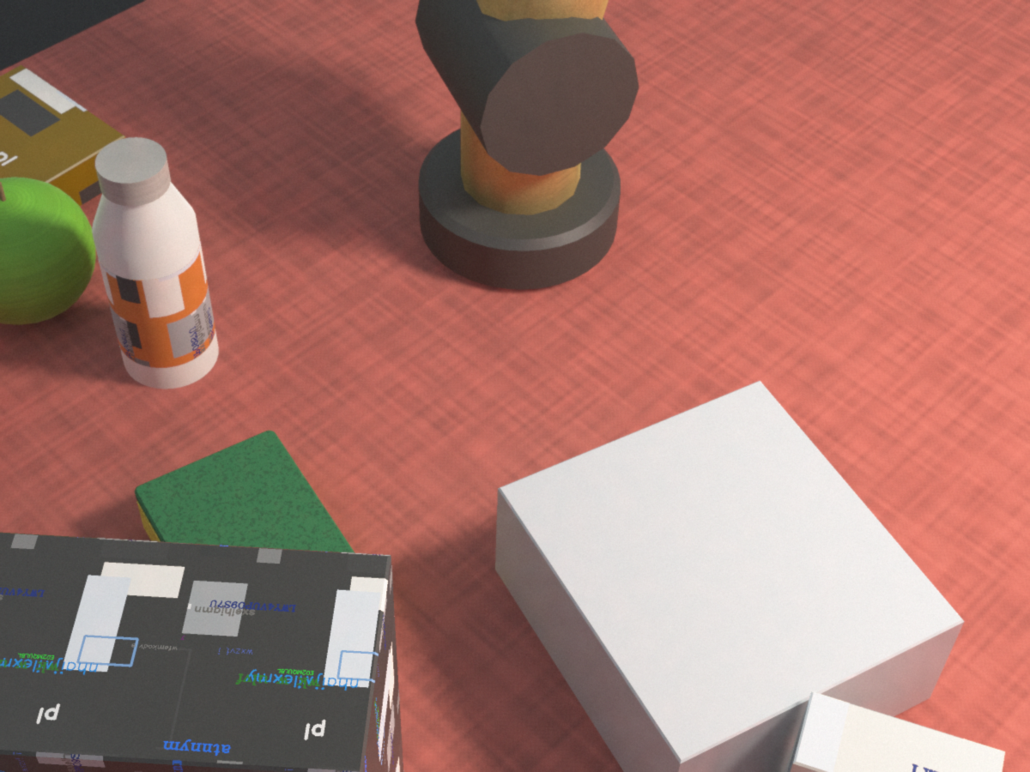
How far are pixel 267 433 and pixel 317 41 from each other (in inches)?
12.88

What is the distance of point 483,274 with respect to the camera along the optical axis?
779 millimetres

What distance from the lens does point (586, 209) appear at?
77.7 cm

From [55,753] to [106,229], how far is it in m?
0.35

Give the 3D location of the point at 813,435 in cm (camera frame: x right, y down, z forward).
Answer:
(14.1, 2.3, 72.9)

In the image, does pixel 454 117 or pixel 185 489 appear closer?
pixel 185 489

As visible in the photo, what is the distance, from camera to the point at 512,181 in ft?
2.49

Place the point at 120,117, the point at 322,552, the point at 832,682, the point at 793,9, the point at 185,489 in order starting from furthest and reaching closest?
1. the point at 793,9
2. the point at 120,117
3. the point at 185,489
4. the point at 832,682
5. the point at 322,552

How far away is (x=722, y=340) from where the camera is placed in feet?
2.52

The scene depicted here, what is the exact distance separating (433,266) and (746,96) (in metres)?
0.23

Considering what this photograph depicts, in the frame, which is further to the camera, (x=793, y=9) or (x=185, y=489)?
(x=793, y=9)

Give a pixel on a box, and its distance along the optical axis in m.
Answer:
[50,136], 0.815 m

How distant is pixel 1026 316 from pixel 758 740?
0.32m

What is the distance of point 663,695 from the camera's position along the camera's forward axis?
568 mm

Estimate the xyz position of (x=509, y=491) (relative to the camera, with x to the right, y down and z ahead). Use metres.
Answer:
(-0.002, 0.043, 0.628)

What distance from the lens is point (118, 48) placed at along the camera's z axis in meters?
0.91

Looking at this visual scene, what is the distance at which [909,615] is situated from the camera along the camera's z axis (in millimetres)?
593

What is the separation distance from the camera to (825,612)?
0.59m
